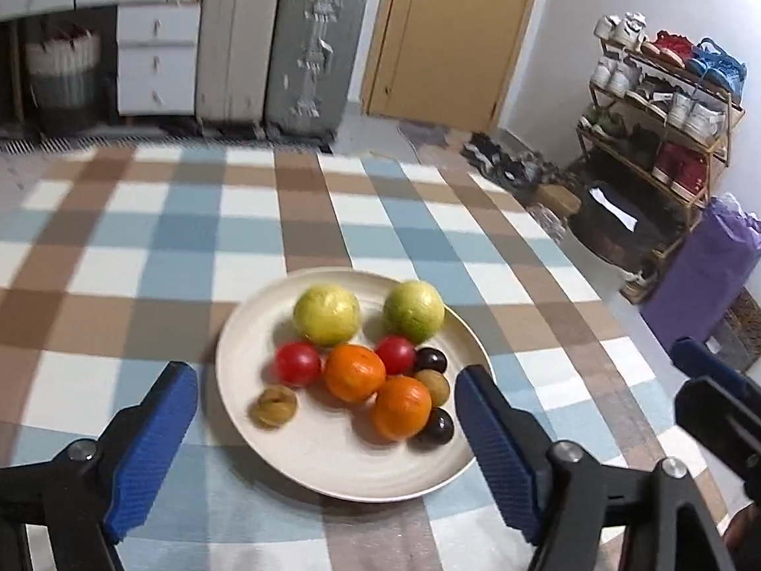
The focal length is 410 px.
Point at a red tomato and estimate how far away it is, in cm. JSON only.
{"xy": [299, 364], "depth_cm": 25.7}
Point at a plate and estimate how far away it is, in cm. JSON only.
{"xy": [332, 451], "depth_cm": 23.6}
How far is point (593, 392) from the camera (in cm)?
30.7
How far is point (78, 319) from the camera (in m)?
0.276
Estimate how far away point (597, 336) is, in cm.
37.3
